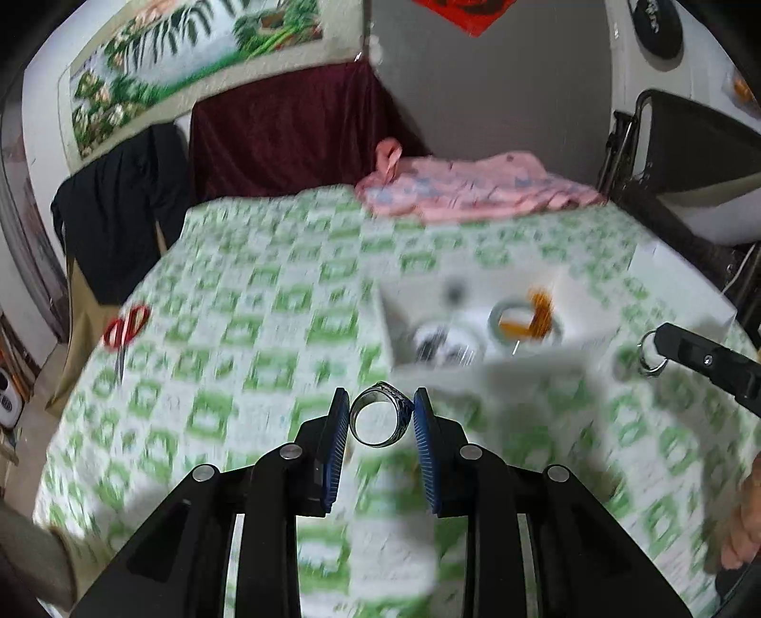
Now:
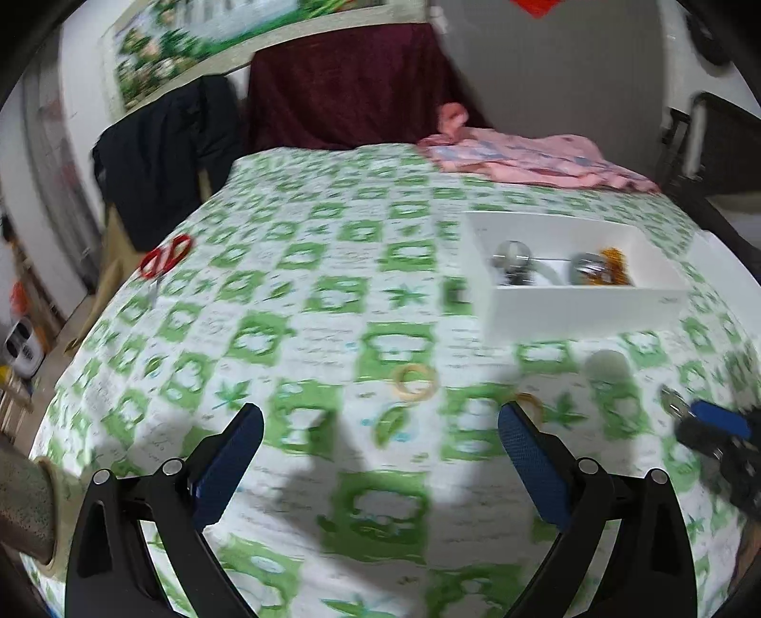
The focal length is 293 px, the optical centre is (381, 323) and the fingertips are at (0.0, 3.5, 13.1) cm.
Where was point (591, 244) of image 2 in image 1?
[519, 287]
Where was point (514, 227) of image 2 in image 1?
[431, 290]
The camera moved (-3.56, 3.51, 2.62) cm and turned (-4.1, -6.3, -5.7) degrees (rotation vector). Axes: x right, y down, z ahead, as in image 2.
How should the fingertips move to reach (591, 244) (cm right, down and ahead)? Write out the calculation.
In image 1: (519, 287)
Lens distortion: too large to triangulate
Estimated depth: about 20.9 cm
Right of the camera: about 19.1 cm
Down from the camera: about -7.3 cm
Offset = (right, down, depth) - fingertips = (19.1, -7.3, 20.9) - (0.0, 3.5, 13.1) = (19.1, -10.8, 7.8) cm
Between the fingers? no
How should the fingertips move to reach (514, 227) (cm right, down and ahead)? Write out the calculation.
In image 1: (431, 290)
Lens distortion: too large to triangulate
Estimated depth: about 20.8 cm
Right of the camera: about 10.6 cm
Down from the camera: about -7.7 cm
Offset = (right, down, depth) - fingertips = (10.6, -7.7, 20.8) - (0.0, 3.5, 13.1) = (10.6, -11.2, 7.7) cm
Between the fingers? no
